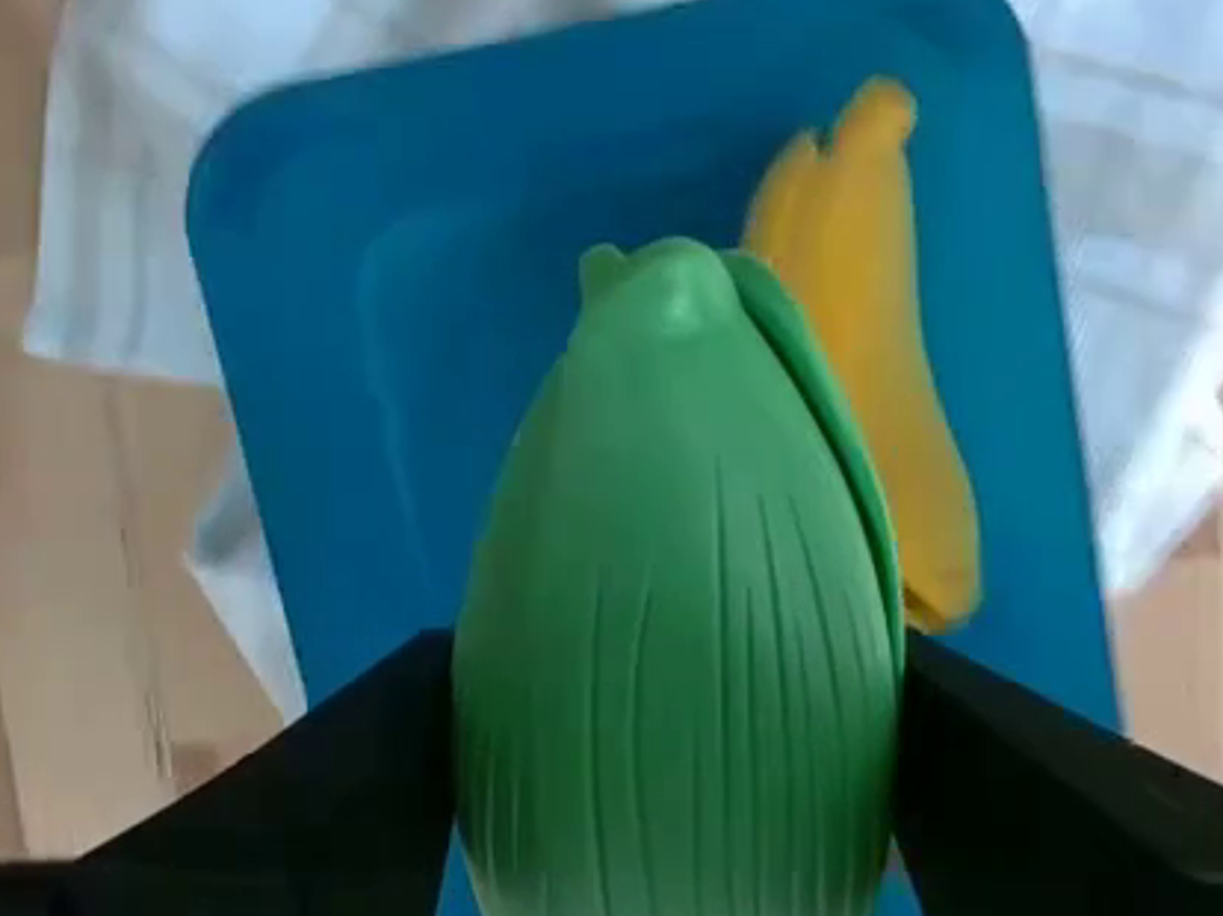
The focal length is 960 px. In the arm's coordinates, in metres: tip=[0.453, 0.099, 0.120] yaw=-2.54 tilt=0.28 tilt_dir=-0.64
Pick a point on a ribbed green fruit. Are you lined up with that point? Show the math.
Ribbed green fruit: pixel (677, 639)
Going straight down, the gripper lands at: (677, 671)
Gap right in the picture ≈ 0.000 m
Gap up in the picture ≈ 0.011 m
Picture right, in the arm's axes = (cos(yaw), sin(yaw)) = (cos(-2.54), sin(-2.54)) = (-0.824, -0.566)
Picture up, in the arm's axes = (-sin(yaw), cos(yaw)) = (0.566, -0.824)
Move = gap right × picture right + gap up × picture up = 0.000 × (-0.824, -0.566) + 0.011 × (0.566, -0.824) = (0.006, -0.009) m
Target = tip + move = (0.453, 0.099) + (0.006, -0.009) = (0.459, 0.090) m
Length of the move = √(0.006² + (-0.009)²) = 0.011 m
Lined up (within 0.02 m)? 0.011 < 0.02, so yes
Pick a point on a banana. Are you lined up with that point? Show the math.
Banana: pixel (878, 329)
Going straight down, the gripper lands at: (677, 671)
Gap right in the picture ≈ 0.036 m
Gap up in the picture ≈ 0.044 m
Picture right, in the arm's axes = (cos(yaw), sin(yaw)) = (cos(-2.54), sin(-2.54)) = (-0.824, -0.566)
Picture up, in the arm's axes = (-sin(yaw), cos(yaw)) = (0.566, -0.824)
Move = gap right × picture right + gap up × picture up = 0.036 × (-0.824, -0.566) + 0.044 × (0.566, -0.824) = (-0.005, -0.057) m
Target = tip + move = (0.453, 0.099) + (-0.005, -0.057) = (0.448, 0.042) m
Length of the move = √((-0.005)² + (-0.057)²) = 0.057 m
Lined up (within 0.02 m)? 0.057 ≥ 0.02, so no
